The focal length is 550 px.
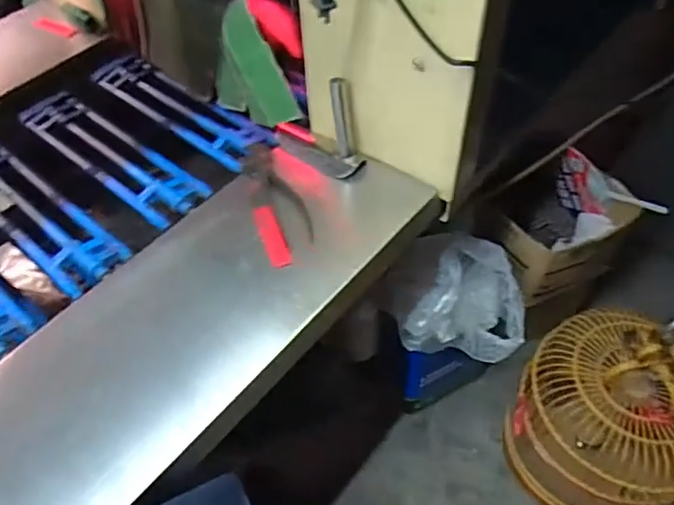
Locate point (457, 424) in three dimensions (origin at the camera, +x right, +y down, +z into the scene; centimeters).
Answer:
(27.0, 38.7, 123.8)

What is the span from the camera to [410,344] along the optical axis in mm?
939

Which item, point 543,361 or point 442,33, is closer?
point 442,33

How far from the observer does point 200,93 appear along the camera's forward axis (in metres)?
0.886

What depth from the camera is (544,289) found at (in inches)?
43.50

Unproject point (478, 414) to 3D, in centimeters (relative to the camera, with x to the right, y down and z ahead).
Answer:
(31.6, 36.2, 123.7)

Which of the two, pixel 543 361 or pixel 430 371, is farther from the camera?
pixel 430 371

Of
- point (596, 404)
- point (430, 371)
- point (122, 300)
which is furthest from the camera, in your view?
point (430, 371)

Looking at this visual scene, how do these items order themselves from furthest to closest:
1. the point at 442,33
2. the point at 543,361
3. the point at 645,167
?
the point at 645,167 → the point at 543,361 → the point at 442,33

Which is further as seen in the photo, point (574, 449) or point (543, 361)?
point (543, 361)

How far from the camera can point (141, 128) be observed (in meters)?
0.965

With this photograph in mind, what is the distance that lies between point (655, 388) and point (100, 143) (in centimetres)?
100.1

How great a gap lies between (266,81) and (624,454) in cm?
80.3

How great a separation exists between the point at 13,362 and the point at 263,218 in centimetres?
31.6

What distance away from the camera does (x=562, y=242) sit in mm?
1181

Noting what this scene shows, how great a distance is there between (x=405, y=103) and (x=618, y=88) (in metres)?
1.098

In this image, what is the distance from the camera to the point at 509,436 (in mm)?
1177

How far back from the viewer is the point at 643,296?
1700 mm

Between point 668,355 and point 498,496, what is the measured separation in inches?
18.69

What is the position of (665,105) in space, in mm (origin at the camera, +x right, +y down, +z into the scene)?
(922, -413, 1561)

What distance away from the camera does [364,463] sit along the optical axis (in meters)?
1.210

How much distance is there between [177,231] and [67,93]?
48.6 cm

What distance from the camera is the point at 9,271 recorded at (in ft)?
4.294
